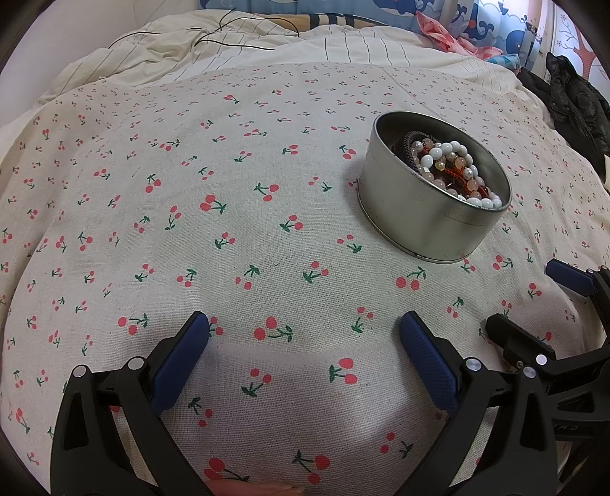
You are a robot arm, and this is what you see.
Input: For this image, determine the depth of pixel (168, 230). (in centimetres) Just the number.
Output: 12.9
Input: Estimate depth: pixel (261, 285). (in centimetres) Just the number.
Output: 11.0
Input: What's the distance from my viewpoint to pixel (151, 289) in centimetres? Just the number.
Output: 10.8
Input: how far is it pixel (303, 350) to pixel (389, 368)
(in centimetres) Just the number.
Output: 3.7
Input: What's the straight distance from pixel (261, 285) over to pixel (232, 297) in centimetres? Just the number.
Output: 1.5
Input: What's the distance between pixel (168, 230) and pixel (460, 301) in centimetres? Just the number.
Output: 17.5
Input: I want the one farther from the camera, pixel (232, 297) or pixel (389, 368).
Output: pixel (232, 297)
